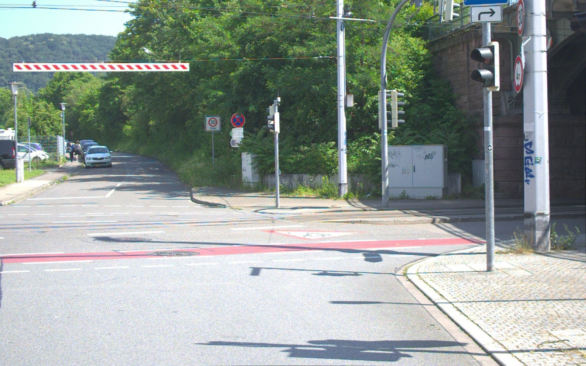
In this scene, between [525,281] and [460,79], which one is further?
[460,79]

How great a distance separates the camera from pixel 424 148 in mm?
34154

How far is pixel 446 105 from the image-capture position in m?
38.2

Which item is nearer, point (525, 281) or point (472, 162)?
point (525, 281)

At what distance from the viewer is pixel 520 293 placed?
11797 millimetres

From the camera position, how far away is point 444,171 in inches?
1335

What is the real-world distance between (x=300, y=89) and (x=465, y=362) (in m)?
30.4

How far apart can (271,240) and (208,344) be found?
10.1m

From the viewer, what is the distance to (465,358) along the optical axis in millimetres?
8297

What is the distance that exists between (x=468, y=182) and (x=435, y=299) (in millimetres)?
22730

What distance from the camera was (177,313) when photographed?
10636 millimetres

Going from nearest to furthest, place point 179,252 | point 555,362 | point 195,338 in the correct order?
point 555,362
point 195,338
point 179,252

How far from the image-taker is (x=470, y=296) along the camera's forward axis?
11.8 metres

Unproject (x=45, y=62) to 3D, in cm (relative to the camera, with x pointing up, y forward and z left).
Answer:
(354, 3204, 754)

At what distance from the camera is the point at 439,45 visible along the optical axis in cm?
4088

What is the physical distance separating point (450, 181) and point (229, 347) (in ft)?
84.7

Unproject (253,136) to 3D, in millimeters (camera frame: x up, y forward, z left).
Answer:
(1683, 41186, 1473)

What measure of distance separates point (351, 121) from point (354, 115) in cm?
22

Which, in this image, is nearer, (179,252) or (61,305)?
(61,305)

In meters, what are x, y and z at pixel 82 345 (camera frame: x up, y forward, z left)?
(-1.37, 8.69, 1.73)

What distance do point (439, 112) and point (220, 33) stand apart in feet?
30.6

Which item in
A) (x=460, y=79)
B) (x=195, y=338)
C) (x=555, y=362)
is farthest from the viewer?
(x=460, y=79)

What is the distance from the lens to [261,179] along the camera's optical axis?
37.5m
